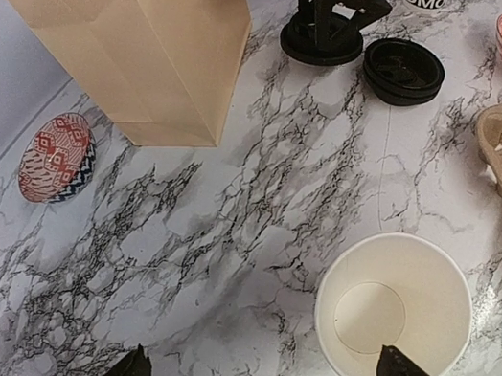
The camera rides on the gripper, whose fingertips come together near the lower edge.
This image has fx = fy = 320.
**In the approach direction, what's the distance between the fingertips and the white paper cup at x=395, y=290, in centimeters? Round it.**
13

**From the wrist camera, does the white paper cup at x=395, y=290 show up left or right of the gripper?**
right

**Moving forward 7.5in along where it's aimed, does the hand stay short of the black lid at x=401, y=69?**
Yep.

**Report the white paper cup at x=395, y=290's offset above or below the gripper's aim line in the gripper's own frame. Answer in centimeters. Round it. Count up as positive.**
-8

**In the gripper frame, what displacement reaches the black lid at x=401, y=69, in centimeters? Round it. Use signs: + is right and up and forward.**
[+15, +9, +28]

